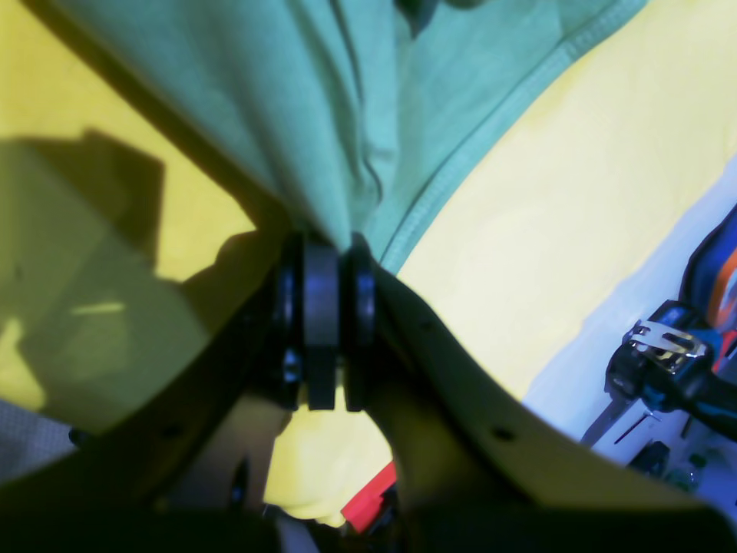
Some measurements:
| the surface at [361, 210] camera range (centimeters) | 12.4 |
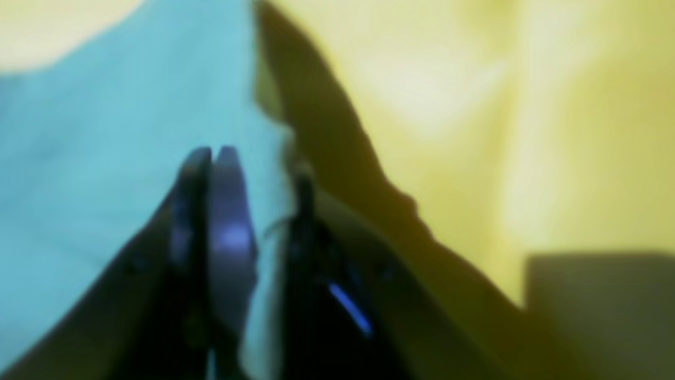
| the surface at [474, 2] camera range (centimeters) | 16.2 |
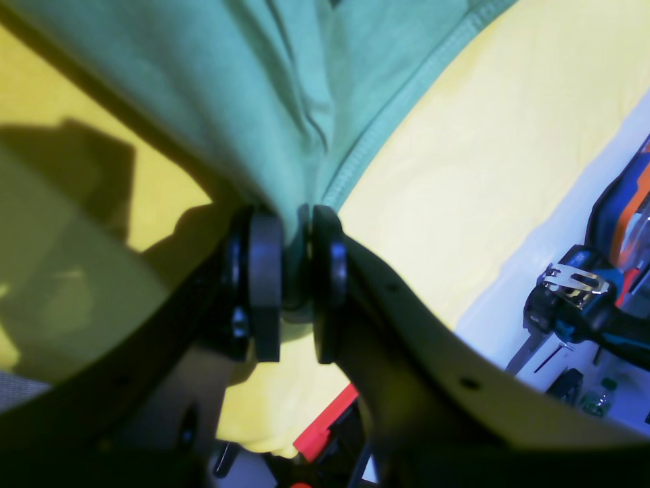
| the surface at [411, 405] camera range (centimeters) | 6.6 |
